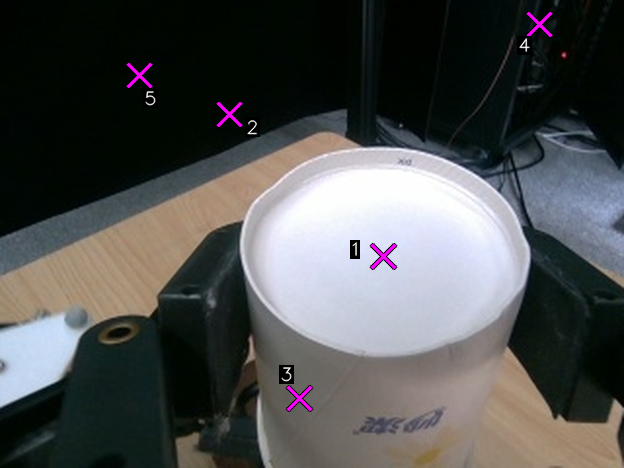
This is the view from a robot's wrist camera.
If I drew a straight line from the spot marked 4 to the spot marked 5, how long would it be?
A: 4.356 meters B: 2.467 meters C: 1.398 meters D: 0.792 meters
C
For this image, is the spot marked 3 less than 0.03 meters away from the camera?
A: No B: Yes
A
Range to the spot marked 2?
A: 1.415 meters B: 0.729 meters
A
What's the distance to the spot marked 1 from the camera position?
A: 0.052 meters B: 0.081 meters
B
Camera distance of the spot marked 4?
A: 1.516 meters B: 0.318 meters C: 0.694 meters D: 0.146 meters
A
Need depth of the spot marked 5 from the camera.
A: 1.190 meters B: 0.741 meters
A
